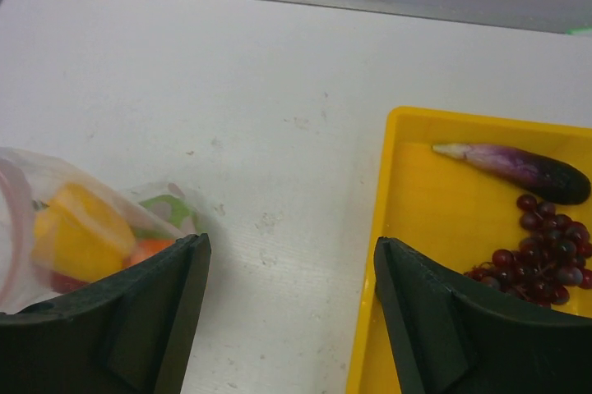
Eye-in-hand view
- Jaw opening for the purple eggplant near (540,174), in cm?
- Approx. 3.8 cm
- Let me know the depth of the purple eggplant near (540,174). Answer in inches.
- Approx. 15.5 in
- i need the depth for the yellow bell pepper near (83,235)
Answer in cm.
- Approx. 28.1 cm
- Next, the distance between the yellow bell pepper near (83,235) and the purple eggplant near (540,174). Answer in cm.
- Approx. 45.7 cm
